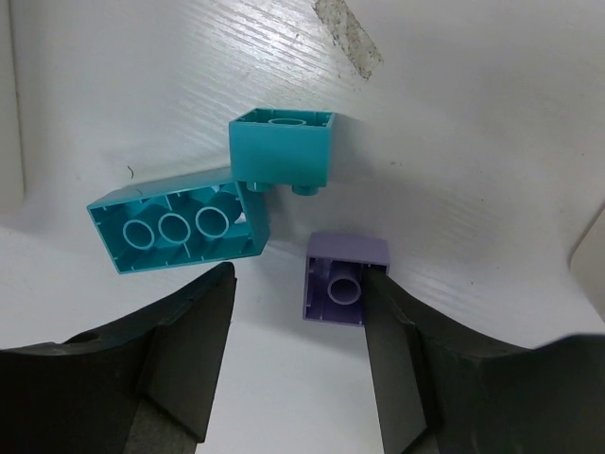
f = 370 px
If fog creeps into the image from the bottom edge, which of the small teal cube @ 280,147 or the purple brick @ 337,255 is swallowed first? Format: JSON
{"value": "the purple brick"}
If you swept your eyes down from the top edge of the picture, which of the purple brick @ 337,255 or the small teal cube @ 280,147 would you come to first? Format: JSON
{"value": "the small teal cube"}
